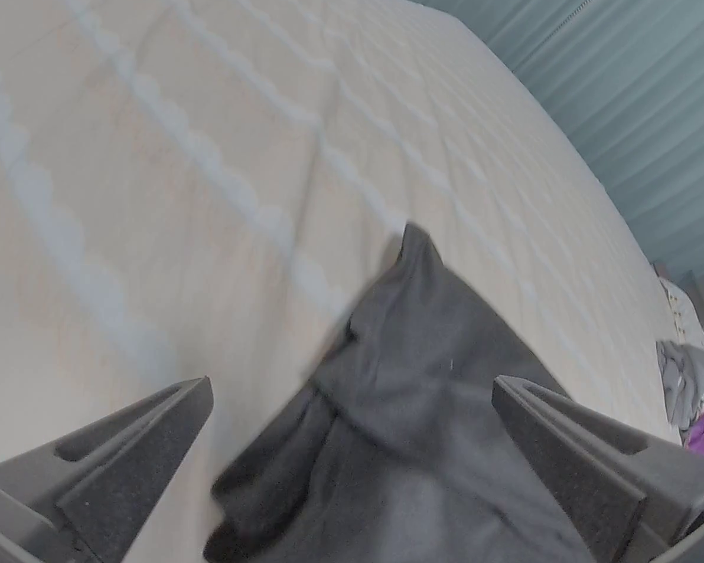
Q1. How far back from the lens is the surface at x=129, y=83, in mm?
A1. around 122 millimetres

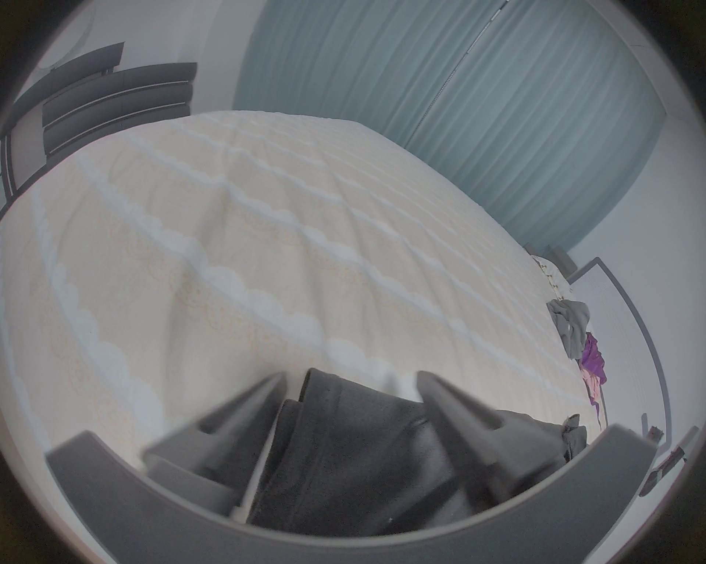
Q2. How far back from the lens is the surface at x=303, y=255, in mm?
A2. around 138 millimetres

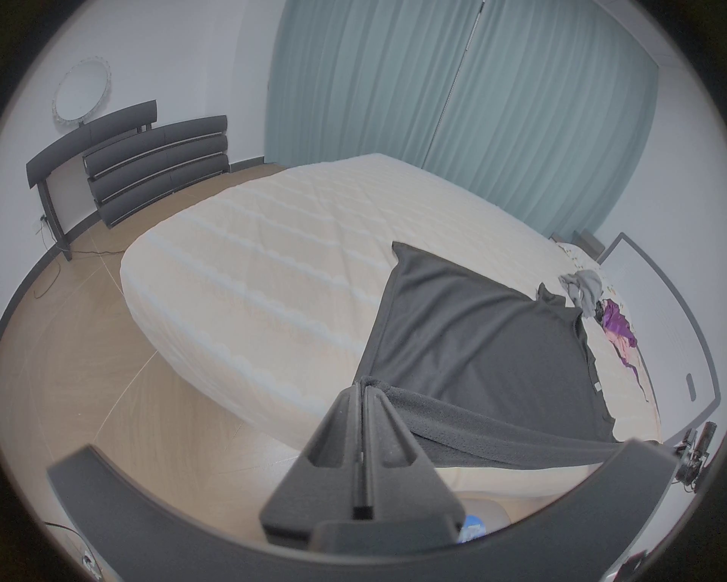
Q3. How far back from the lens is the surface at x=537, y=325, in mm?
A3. around 323 millimetres

